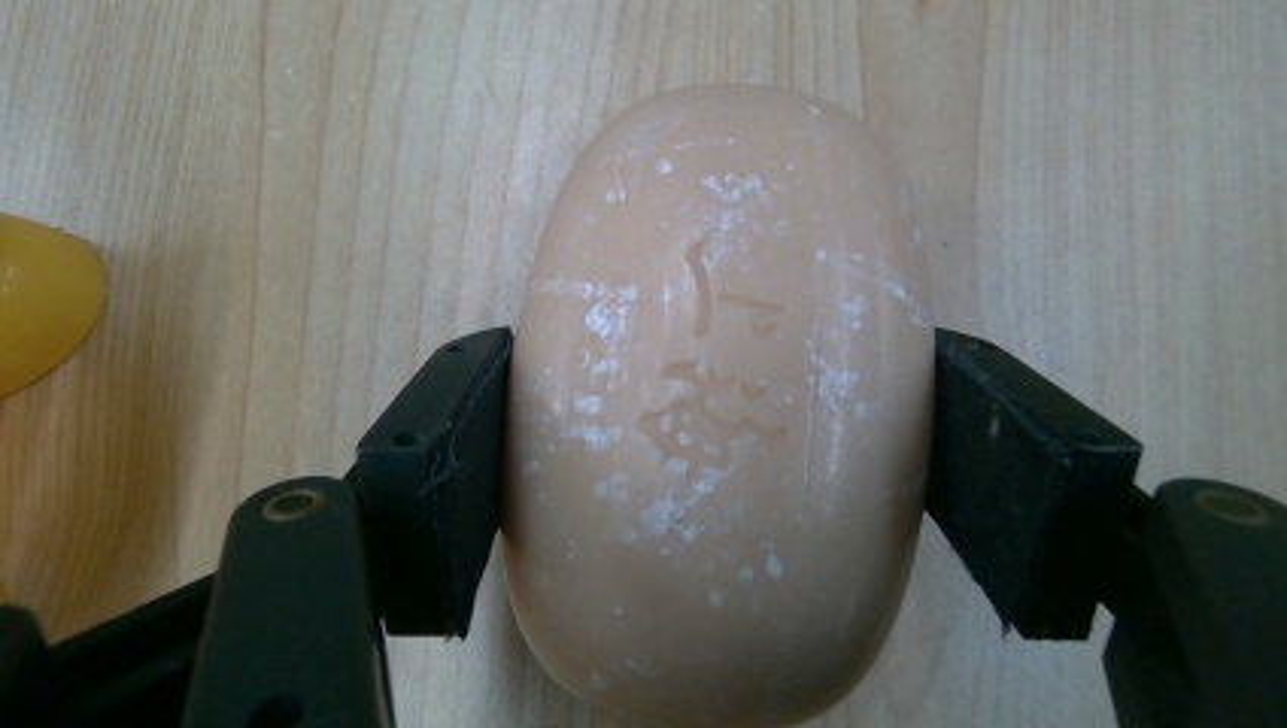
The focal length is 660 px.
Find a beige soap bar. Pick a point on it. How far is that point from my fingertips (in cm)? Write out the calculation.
Where the fingertips would meet: pixel (702, 376), depth ≈ 11.2 cm
Beige soap bar: pixel (720, 386), depth ≈ 7.4 cm
Forward = object depth − fingertip depth = 7.4 − 11.2 = -3.8 cm
Right of the fingertips ≈ -0.1 cm
Down from the fingertips ≈ 0.1 cm
Distance = √(forward² + right² + down²) = √((-3.8)² + (-0.1)² + 0.1²) = 3.8 cm
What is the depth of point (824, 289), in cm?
7.6
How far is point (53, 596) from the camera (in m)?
0.116
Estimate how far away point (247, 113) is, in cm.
12.7
